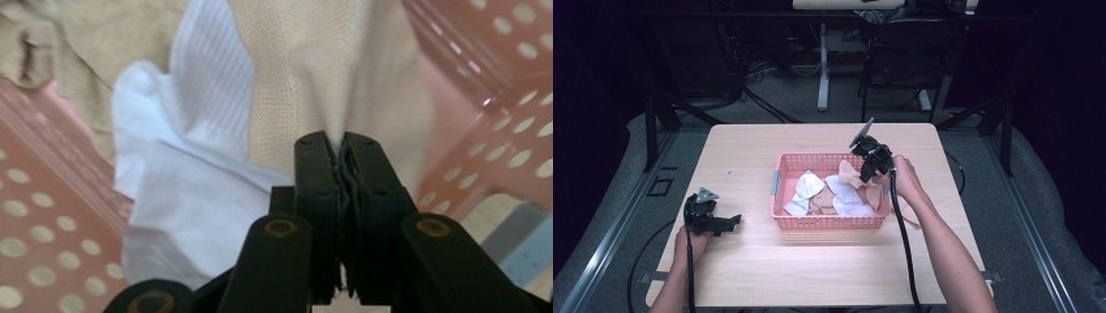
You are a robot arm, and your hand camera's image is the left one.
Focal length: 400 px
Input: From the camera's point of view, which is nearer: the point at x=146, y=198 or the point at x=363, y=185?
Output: the point at x=363, y=185
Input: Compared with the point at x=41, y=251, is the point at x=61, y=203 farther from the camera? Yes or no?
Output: yes
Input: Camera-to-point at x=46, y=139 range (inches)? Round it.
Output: 8 inches
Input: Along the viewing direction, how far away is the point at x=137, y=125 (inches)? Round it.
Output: 7 inches
